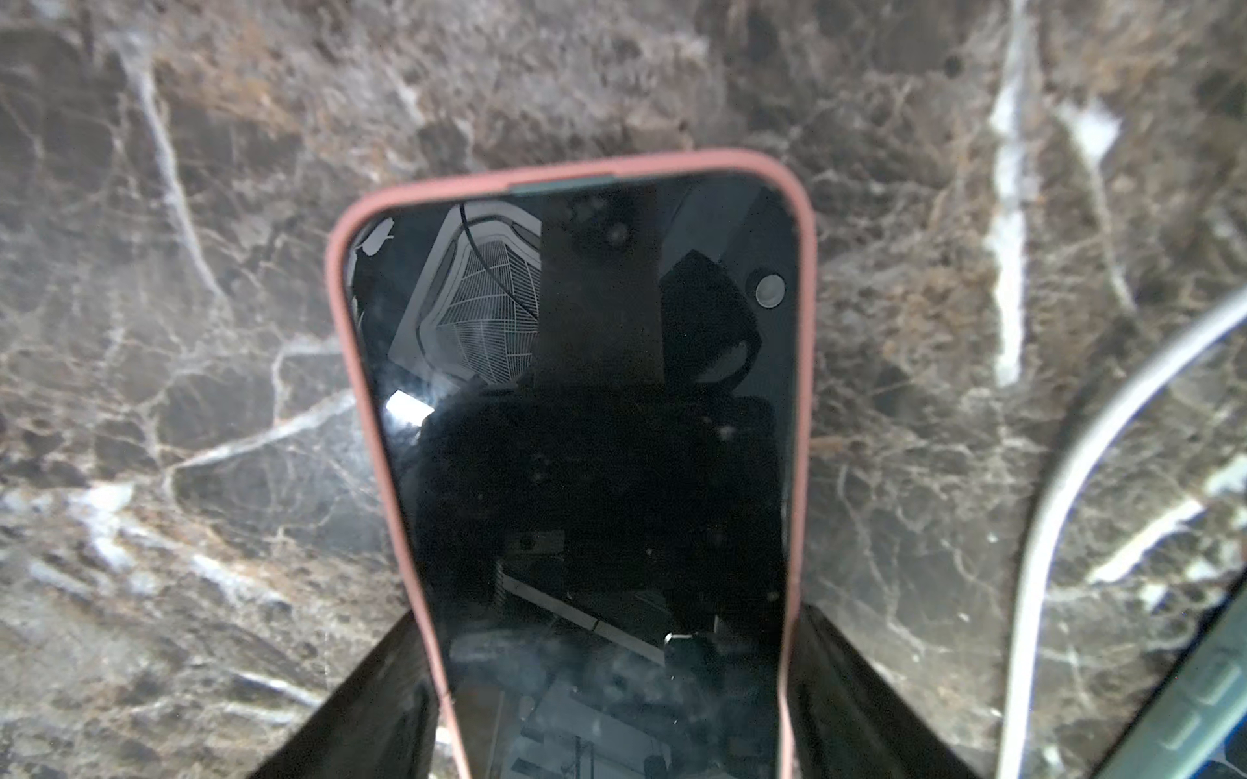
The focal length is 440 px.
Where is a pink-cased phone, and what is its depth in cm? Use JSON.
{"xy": [716, 160], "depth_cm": 7.0}
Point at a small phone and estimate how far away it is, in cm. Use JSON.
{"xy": [573, 315], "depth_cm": 7.5}
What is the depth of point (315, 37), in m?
0.07
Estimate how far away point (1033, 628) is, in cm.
10.0
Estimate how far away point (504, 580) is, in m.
0.09
